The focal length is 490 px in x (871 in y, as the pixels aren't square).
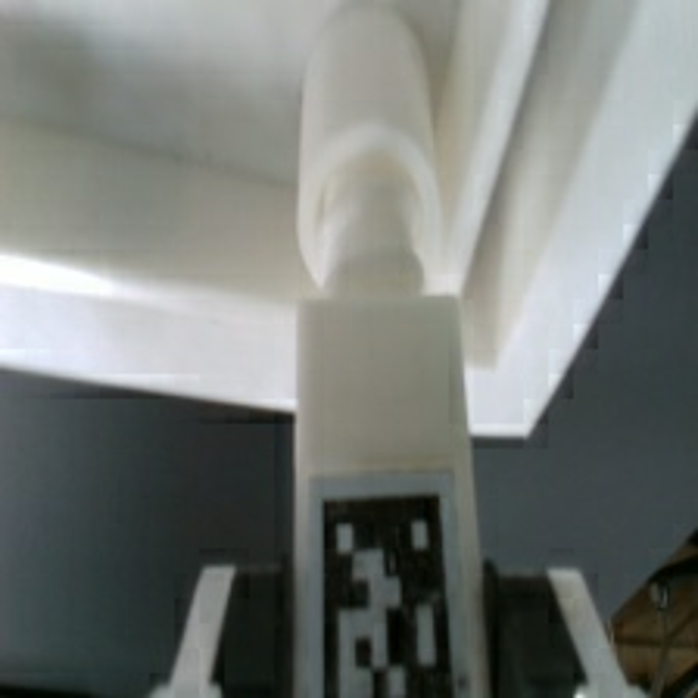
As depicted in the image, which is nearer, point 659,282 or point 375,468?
point 375,468

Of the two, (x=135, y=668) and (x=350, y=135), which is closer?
(x=350, y=135)

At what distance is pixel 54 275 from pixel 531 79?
120 mm

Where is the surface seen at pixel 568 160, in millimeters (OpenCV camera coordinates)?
(47, -23, 109)

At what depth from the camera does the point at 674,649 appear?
2212mm

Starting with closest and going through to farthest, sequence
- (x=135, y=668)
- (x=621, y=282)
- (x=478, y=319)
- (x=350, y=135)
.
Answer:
(x=350, y=135), (x=478, y=319), (x=621, y=282), (x=135, y=668)

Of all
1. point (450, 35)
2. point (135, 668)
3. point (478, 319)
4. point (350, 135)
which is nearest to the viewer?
point (350, 135)

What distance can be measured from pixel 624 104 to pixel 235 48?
0.290ft

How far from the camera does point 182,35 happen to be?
12.0 cm

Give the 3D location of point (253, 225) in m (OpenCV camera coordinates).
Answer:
(-0.027, -0.018, 0.133)

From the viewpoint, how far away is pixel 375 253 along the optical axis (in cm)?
8.7

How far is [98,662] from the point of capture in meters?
0.33

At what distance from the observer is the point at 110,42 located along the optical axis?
0.12 metres

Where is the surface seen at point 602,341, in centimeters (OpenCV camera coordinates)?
(9.2, 0.0, 18.3)

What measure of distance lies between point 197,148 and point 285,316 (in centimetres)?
3.6

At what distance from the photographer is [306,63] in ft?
0.41

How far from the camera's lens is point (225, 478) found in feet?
0.72

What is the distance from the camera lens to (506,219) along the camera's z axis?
5.45 inches

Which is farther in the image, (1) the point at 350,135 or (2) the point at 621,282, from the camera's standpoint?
(2) the point at 621,282

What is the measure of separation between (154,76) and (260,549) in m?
0.16

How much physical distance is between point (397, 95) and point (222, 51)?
45 millimetres

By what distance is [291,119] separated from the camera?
0.430ft

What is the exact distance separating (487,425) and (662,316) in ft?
0.25
